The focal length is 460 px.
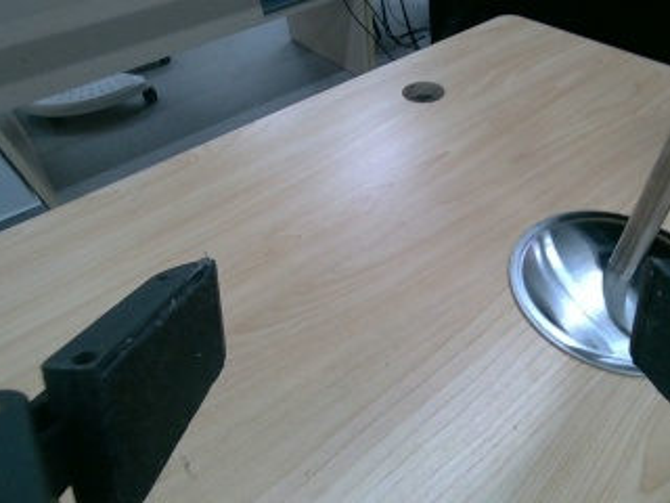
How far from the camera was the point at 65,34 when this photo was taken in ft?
3.873

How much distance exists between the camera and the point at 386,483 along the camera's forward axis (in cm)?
24.5

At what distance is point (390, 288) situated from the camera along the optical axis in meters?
0.335

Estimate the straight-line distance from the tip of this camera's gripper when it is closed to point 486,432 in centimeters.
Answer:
18.5

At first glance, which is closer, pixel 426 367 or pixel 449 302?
pixel 426 367

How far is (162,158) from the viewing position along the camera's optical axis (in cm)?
152.8

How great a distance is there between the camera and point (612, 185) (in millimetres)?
376

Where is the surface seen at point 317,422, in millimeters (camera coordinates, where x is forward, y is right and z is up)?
(273, -10, -102)

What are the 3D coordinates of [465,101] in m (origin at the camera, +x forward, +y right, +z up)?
(0.495, 0.146, 0.167)

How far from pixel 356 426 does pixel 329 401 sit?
0.077 ft

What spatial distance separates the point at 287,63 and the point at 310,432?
1862 millimetres

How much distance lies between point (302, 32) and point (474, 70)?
160.4cm

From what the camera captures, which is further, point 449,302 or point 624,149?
point 624,149

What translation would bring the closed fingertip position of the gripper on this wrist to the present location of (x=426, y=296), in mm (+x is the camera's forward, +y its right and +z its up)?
(212, 46, -25)

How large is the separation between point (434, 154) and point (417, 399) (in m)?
0.252

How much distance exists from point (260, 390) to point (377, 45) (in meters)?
1.818

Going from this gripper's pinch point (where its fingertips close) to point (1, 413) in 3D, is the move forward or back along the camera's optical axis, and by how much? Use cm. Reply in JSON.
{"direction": "back", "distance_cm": 5.3}

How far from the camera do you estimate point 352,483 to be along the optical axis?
24.7cm

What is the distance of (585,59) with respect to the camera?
52.8cm

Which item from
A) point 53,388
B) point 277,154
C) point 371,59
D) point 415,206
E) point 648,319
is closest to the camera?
point 53,388

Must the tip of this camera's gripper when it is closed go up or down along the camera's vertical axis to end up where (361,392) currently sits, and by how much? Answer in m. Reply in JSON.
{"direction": "down", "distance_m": 0.080}

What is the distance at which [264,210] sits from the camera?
41.0 cm

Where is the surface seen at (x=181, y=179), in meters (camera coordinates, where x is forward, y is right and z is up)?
(0.455, -0.148, 0.070)

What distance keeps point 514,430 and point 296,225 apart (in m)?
0.232

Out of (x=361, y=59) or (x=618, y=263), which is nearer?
(x=618, y=263)

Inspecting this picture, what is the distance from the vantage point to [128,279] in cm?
37.3

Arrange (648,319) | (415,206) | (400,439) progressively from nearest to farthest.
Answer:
1. (648,319)
2. (400,439)
3. (415,206)
